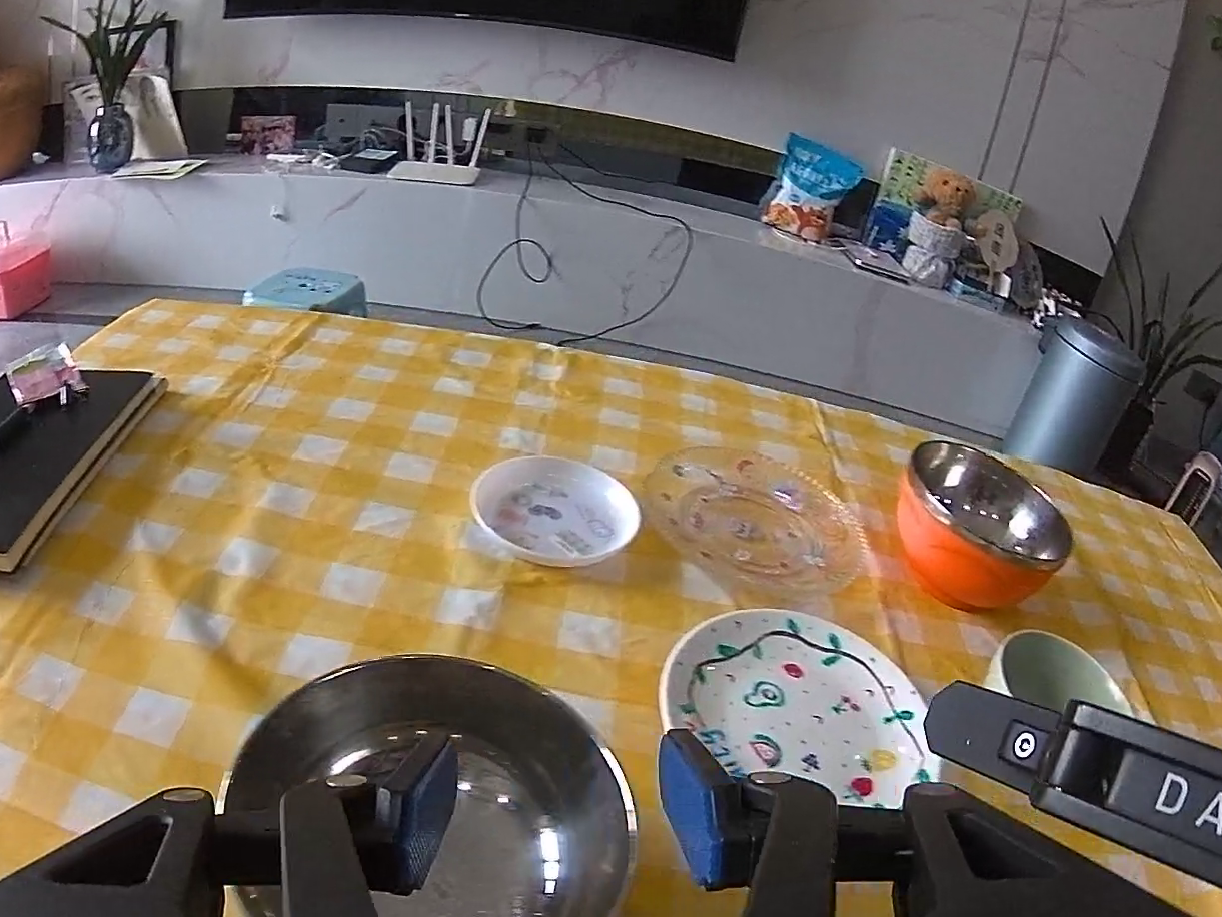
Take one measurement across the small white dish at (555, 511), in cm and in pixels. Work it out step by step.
True size ~ 10.0 cm
Edges: (470, 498), (640, 526)
Apparent size = sqrt((640 - 470)**2 + (526 - 498)**2) = 172 px
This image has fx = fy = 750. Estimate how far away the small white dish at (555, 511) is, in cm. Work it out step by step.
Distance = focal length * true size / apparent size = 750 * 10.0 / 172 = 43.6 cm
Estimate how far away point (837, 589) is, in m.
0.42
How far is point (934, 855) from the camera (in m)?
0.08
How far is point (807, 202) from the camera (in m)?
1.53
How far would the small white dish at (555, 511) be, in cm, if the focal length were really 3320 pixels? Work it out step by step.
Distance = focal length * true size / apparent size = 3320 * 10.0 / 172 = 193.0 cm
